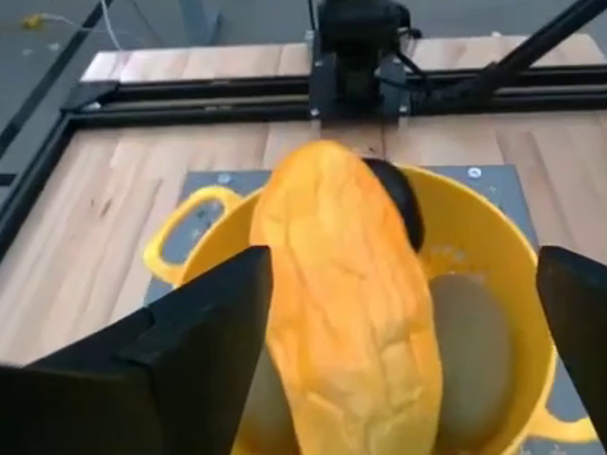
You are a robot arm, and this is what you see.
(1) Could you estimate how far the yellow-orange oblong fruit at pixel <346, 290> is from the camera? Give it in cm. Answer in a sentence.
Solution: I'd estimate 14.4 cm.
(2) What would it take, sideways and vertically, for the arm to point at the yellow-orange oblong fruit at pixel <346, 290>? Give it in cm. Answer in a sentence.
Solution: 1.5 cm left and 2.2 cm down should do it.
